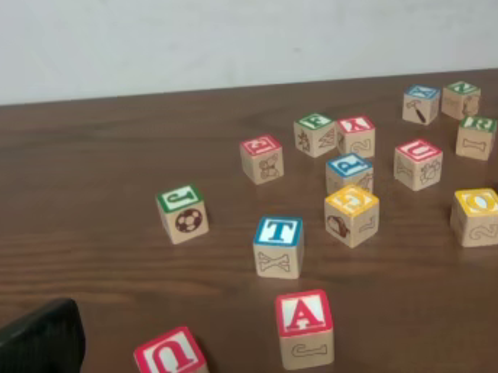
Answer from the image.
1. What depth does the camera see the pale block at x=181, y=207 at? Tell me briefly.
From the lens, the pale block at x=181, y=207 is about 351 millimeters away.
2. The pale block at x=181, y=207: how wide? Tell me briefly.
The pale block at x=181, y=207 measures 32 millimeters across.
